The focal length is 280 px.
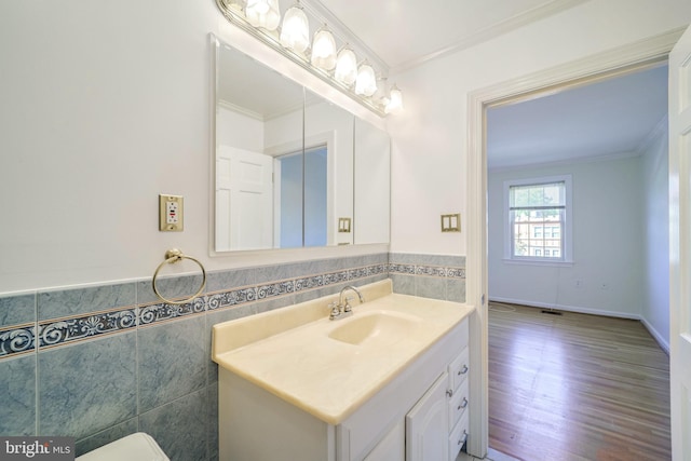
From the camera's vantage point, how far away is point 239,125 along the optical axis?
3.55 feet

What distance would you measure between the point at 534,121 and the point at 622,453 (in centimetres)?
275

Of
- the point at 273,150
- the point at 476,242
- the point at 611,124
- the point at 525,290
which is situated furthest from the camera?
the point at 525,290

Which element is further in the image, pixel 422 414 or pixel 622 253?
pixel 622 253

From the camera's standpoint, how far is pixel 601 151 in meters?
3.93

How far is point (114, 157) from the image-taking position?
779 mm

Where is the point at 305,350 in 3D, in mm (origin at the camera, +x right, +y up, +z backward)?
(-146, -433, -1012)

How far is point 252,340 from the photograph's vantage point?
1060 mm

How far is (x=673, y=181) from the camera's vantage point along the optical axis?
110cm

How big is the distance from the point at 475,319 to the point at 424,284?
334 mm

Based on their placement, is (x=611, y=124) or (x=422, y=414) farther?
(x=611, y=124)

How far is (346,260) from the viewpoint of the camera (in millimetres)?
1568

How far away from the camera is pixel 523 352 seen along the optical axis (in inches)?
114

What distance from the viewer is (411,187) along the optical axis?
1.81 metres

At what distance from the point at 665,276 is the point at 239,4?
4.40 metres

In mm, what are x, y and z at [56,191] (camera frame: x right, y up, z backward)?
(-713, 96, -691)

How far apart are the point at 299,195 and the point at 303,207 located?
60 millimetres

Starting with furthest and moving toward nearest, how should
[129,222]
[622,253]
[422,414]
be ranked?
[622,253], [422,414], [129,222]

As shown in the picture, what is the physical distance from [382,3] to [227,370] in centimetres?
170

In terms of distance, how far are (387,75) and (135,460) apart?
2153 mm

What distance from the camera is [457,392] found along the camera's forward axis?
135 cm

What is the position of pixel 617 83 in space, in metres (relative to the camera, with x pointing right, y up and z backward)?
(2.09, 1.13, -2.15)

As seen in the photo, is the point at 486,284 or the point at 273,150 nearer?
the point at 273,150
